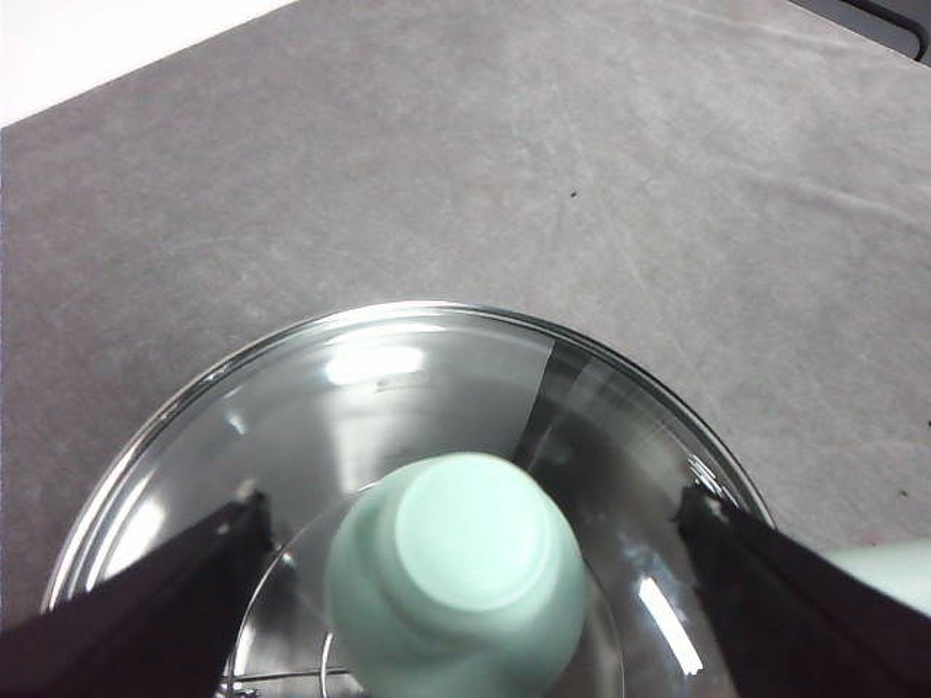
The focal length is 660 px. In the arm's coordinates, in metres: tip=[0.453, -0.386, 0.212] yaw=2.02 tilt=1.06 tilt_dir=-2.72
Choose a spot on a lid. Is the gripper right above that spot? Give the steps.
Lid: at (341, 399)
Going straight down, the gripper lands at: (482, 508)
Offset right in the picture ≈ -0.036 m
Offset up in the picture ≈ 0.046 m
Picture right, in the arm's axes = (cos(yaw), sin(yaw)) = (cos(2.02), sin(2.02)) = (-0.434, 0.901)
Picture up, in the arm's axes = (-sin(yaw), cos(yaw)) = (-0.901, -0.434)
Move = offset right · picture right + offset up · picture up = -0.036 · (-0.434, 0.901) + 0.046 · (-0.901, -0.434) = (-0.026, -0.052) m
New position = tip + move = (0.453, -0.386) + (-0.026, -0.052) = (0.427, -0.438) m
Distance to move = √((-0.026)² + (-0.052)²) = 0.058 m
Lined up (within 0.02 m)? 0.058 ≥ 0.02, so no
